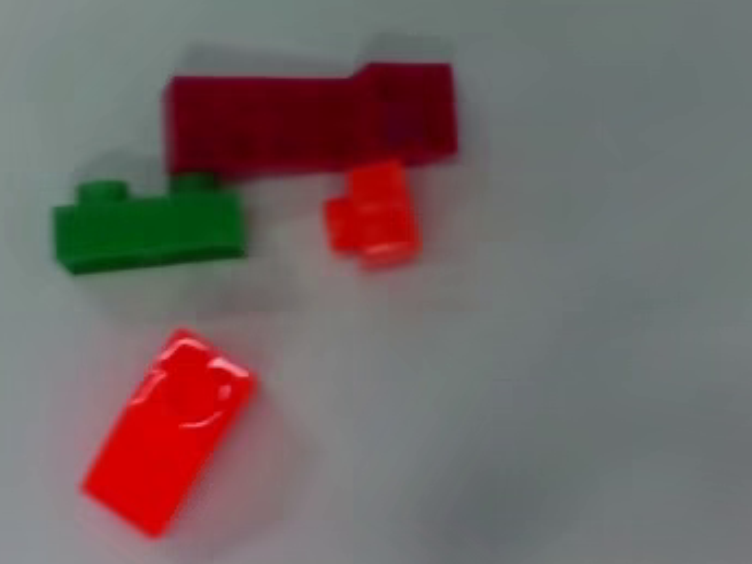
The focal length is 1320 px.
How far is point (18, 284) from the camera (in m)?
0.228
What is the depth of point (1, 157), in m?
0.232
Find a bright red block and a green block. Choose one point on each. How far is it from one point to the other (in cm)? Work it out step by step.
Bright red block: pixel (192, 393), depth ≈ 21.5 cm
Green block: pixel (110, 229), depth ≈ 21.5 cm
Difference across the image ≈ 3.0 cm
Depth difference = 21.5 − 21.5 = 0.0 cm
Total distance = √(difference across the image² + depth difference²) = √(3.0² + 0.0²) = 3.0 cm
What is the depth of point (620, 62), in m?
0.230
